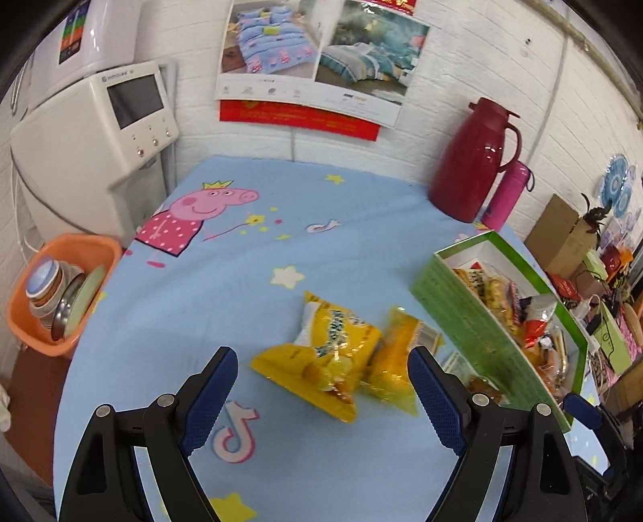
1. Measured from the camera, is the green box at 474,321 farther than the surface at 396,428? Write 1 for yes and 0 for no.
1
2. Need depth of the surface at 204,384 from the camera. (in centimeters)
7.9 centimeters.
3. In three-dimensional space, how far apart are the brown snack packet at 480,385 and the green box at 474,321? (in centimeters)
~7.1 centimeters
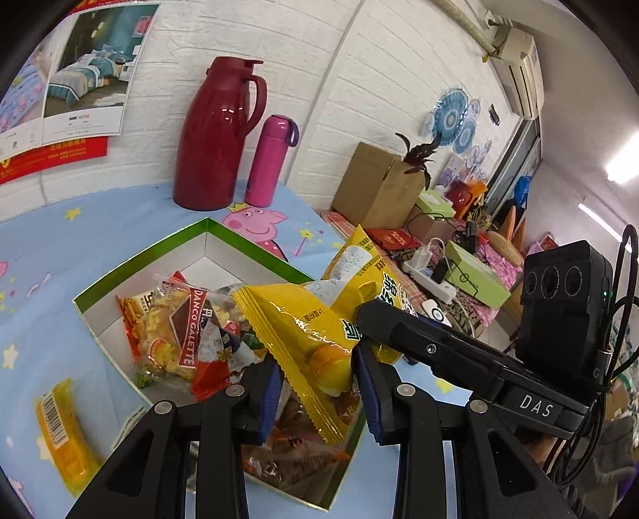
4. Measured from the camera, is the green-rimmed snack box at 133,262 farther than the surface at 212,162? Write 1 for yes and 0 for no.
0
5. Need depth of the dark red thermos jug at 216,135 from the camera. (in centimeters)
34.6 centimeters.
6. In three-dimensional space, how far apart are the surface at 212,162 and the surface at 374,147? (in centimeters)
~48.8 centimeters
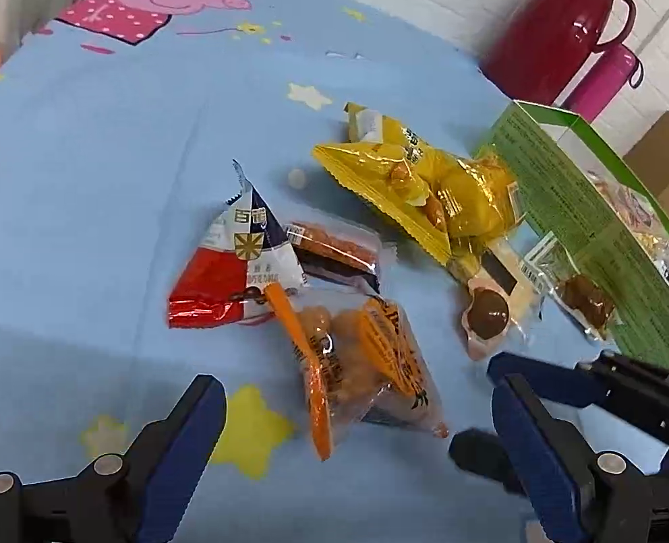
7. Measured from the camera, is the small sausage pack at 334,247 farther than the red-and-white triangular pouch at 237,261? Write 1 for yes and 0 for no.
1
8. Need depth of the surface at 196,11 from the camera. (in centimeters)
33.7 centimeters.
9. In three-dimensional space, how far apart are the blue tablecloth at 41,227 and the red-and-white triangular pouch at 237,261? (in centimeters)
~9.9 centimeters
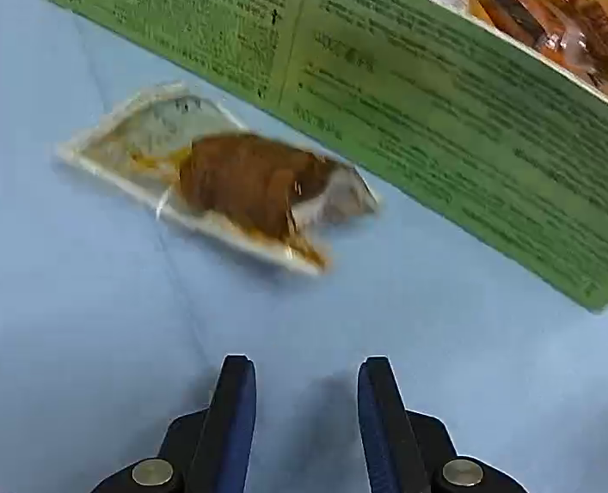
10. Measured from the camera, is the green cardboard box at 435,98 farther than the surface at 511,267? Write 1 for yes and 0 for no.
0
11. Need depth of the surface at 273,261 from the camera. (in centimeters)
15.5 centimeters.
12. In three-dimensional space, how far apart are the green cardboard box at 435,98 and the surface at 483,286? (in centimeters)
~6.2 centimeters
